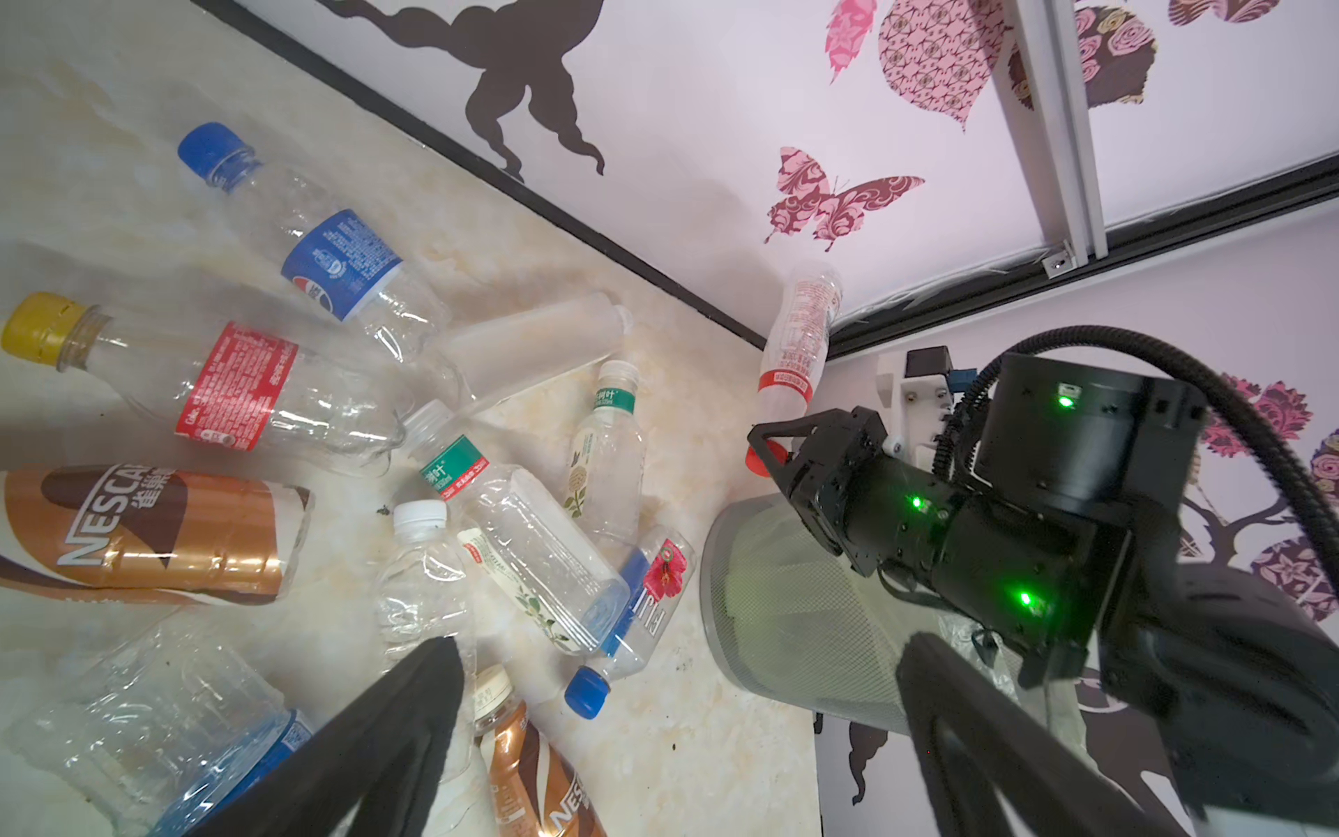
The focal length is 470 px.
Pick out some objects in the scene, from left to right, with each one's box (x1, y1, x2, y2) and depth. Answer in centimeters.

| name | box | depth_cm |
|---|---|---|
| clear plastic bottle | [0, 292, 404, 476] | 23.7 |
| clear plastic bottle | [6, 612, 311, 837] | 20.0 |
| plastic bottle blue cap | [177, 122, 248, 181] | 26.3 |
| clear plastic bottle | [178, 122, 451, 363] | 27.9 |
| clear plastic bottle | [377, 499, 476, 782] | 32.9 |
| clear plastic bottle | [404, 401, 629, 655] | 33.0 |
| plastic bottle green label | [421, 435, 490, 500] | 32.3 |
| clear plastic bottle | [436, 292, 633, 414] | 34.8 |
| brown Nescafe bottle | [475, 665, 606, 837] | 30.9 |
| clear plastic bottle | [562, 361, 646, 560] | 40.2 |
| plastic bottle blue cap | [565, 666, 610, 720] | 36.3 |
| clear plastic bottle | [565, 526, 697, 719] | 42.5 |
| plastic bottle green label | [594, 387, 635, 414] | 44.9 |
| clear plastic bottle | [746, 264, 842, 476] | 39.3 |

